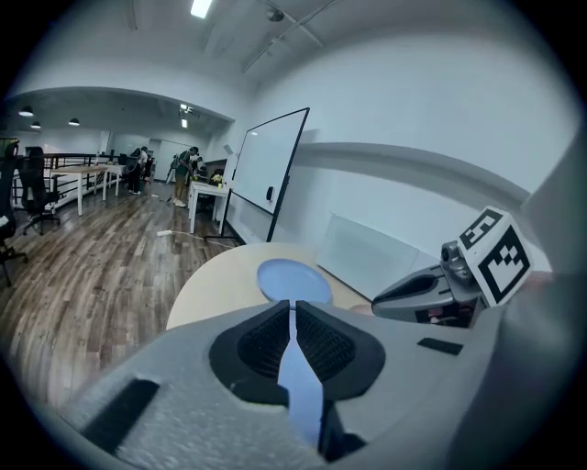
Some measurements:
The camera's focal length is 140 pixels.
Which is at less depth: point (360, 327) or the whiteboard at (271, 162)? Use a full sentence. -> Of point (360, 327) and the whiteboard at (271, 162), the camera is closer to point (360, 327).
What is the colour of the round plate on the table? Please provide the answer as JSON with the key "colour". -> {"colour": "blue"}
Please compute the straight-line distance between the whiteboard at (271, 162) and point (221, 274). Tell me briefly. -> Straight-line distance, the whiteboard at (271, 162) to point (221, 274): 105.1 cm.
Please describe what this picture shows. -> The picture shows a wide-angle view from a gripper facing a round table with a plate on it, in a large room with a wooden floor, a whiteboard, desks and people in the background.
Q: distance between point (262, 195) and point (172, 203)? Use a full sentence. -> The vector from point (262, 195) to point (172, 203) has a length of 337.3 cm.
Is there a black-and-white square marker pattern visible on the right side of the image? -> Yes, there is.
